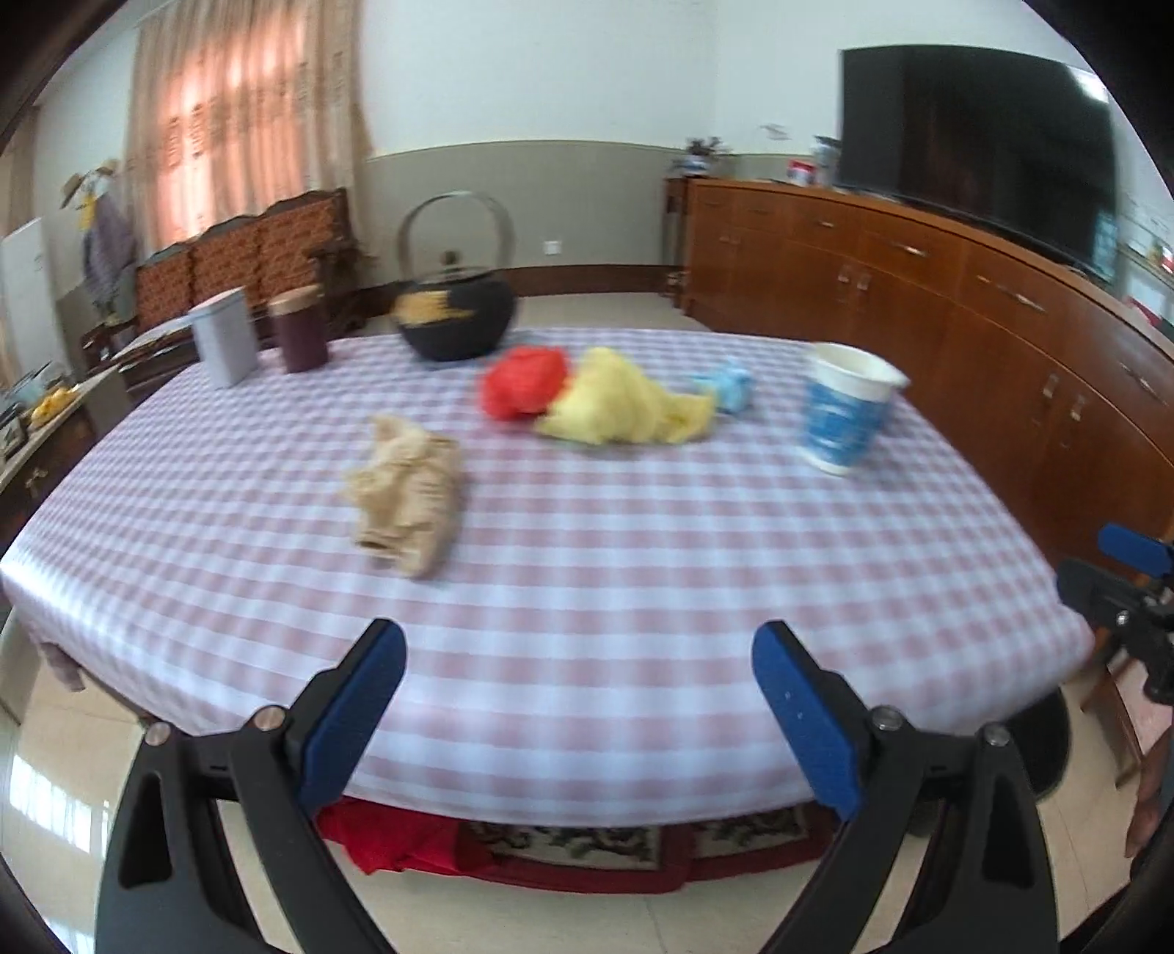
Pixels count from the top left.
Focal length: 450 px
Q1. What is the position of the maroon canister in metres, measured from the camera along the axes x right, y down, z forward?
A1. (-0.341, -0.230, 0.438)

